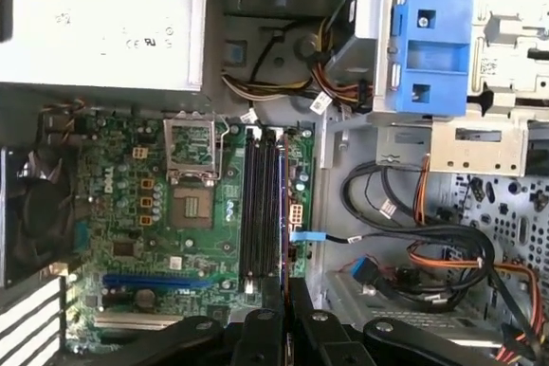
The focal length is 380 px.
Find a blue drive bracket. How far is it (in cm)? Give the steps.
Location: (431, 21)
Endpoints: (391, 40), (469, 46)
Apparent size = sqrt((469 - 391)**2 + (46 - 40)**2) = 78 px
Actual size ~ 4.5 cm
Depth = focal length * actual size / apparent size = 380 * 4.5 / 78 = 21.9 cm
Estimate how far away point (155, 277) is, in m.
0.381
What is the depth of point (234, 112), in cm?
38.1
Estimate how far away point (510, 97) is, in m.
0.224
